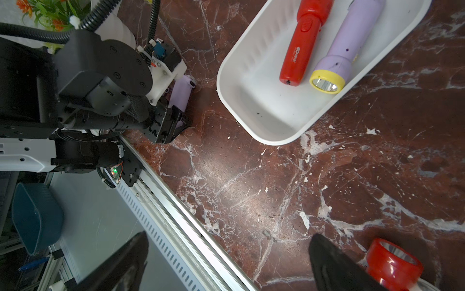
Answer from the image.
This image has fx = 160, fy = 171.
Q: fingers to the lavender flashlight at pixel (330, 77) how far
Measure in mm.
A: It's 228 mm.
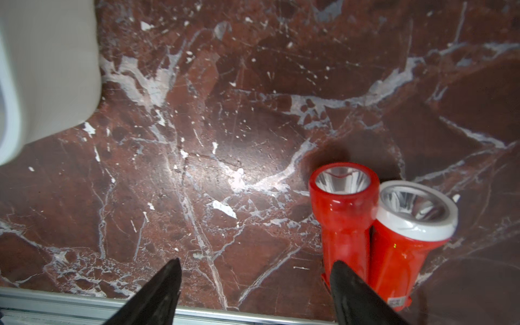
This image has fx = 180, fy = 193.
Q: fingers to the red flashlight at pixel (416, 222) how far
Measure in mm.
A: It's 108 mm.
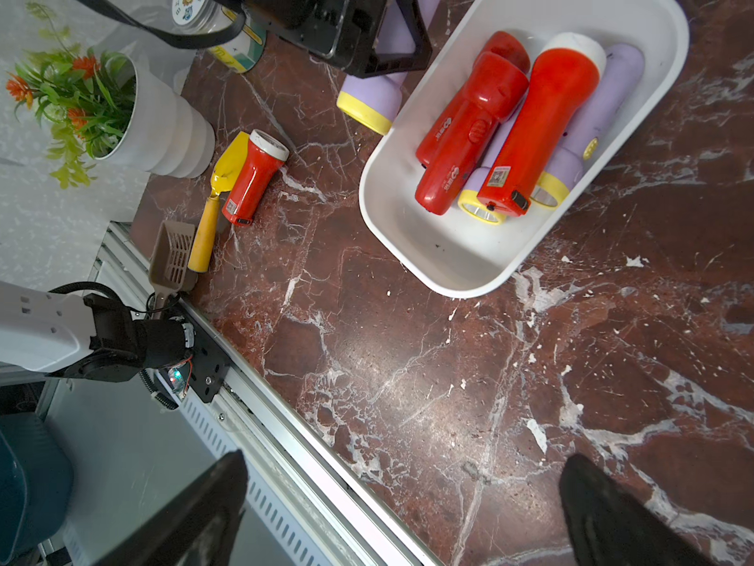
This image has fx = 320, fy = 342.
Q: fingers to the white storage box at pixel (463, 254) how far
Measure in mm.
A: It's 246 mm.
